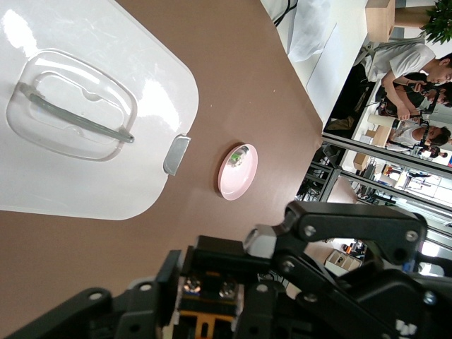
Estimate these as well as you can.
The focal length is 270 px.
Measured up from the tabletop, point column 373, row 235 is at 17.1 inches.
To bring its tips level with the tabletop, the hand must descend 14.4 inches.
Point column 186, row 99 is 5.9 inches above the tabletop.
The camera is 17.4 inches above the tabletop.
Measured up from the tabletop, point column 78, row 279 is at 0.0 inches.
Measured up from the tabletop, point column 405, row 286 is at 17.9 inches.
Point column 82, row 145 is 6.0 inches above the tabletop.
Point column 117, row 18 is 5.8 inches above the tabletop.
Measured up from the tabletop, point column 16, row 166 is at 6.0 inches.
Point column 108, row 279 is 0.0 inches above the tabletop.
